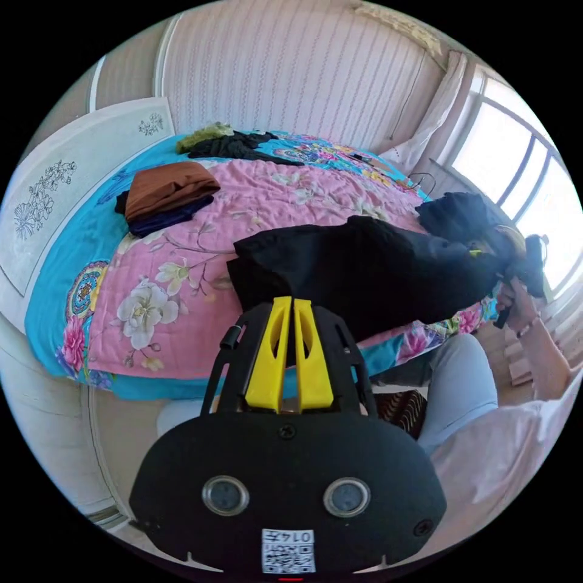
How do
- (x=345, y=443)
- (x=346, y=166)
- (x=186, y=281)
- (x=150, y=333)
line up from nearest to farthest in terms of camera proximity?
(x=345, y=443)
(x=150, y=333)
(x=186, y=281)
(x=346, y=166)

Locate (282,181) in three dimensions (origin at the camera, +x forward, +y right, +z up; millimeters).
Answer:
(602, -43, 472)

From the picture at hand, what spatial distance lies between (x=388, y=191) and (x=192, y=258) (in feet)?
3.537

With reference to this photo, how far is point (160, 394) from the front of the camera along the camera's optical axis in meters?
0.255

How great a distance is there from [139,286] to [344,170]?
1153mm

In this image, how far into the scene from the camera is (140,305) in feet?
0.843

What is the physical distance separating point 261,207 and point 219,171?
0.364 meters

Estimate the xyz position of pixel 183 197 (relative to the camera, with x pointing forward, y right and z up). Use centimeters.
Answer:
(40.1, -33.1, 30.3)

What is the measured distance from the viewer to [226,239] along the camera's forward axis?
1.237 feet

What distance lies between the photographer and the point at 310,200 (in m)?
0.564

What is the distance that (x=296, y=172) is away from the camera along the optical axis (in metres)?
0.669

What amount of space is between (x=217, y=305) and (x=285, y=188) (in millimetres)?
517

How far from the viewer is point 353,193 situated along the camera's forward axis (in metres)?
0.671

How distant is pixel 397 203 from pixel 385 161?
5.064 feet

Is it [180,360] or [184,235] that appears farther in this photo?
[184,235]

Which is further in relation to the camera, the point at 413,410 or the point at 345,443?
the point at 413,410

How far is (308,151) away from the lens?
3.223 feet

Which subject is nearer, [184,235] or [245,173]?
[184,235]

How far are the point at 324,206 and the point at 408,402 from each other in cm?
67.8

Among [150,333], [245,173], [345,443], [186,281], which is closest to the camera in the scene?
[345,443]

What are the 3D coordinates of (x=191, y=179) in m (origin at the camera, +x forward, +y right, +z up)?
(0.391, -0.308, 0.358)

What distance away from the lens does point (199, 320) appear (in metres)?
0.282

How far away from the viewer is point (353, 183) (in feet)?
2.403
